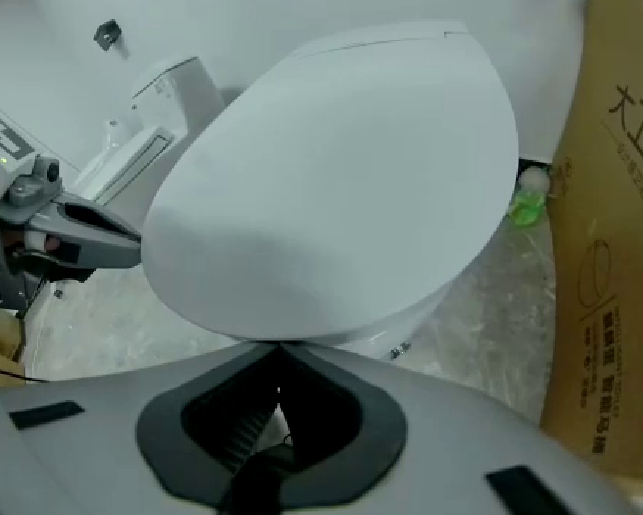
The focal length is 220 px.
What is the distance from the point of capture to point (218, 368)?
0.257 feet

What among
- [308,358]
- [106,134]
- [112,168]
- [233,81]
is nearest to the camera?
[308,358]

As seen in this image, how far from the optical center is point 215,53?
0.636 metres

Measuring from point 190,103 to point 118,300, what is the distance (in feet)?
3.076

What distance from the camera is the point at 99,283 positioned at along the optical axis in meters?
0.895

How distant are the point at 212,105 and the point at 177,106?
0.141m

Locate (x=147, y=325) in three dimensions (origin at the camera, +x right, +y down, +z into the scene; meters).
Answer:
(-0.639, 0.279, 0.674)

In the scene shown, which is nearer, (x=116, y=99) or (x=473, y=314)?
(x=473, y=314)

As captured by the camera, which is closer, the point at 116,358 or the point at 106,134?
the point at 116,358

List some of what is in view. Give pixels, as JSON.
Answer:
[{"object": "green bottle", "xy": [527, 208]}]

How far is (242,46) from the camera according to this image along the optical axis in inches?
23.35

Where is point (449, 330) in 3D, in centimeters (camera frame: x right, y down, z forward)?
(31.0, 17.7, 51.2)

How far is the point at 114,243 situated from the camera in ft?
0.437

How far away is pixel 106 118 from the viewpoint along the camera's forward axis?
113.3 centimetres

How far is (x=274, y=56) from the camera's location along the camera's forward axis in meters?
0.609

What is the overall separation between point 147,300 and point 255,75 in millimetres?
1040

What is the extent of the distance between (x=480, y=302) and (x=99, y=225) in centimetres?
73.5

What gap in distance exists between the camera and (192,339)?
0.617 metres
